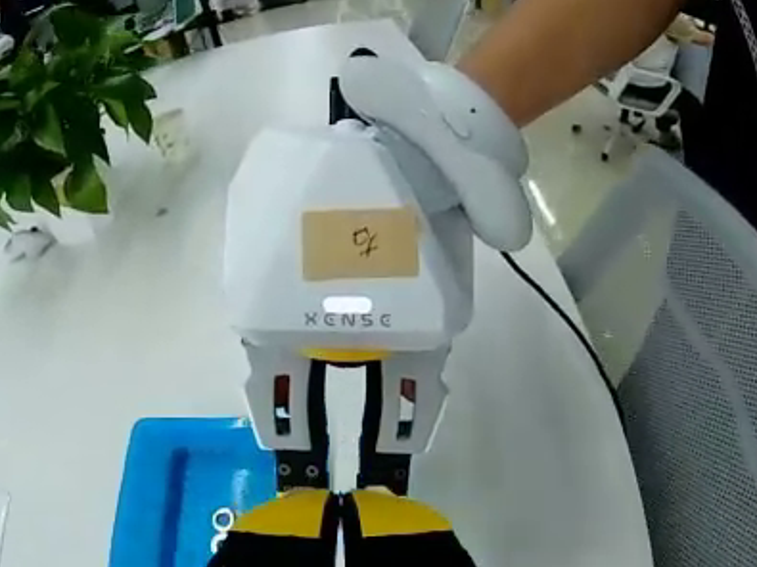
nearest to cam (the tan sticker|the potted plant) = tan sticker
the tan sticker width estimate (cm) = 1.5
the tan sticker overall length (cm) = 2.5
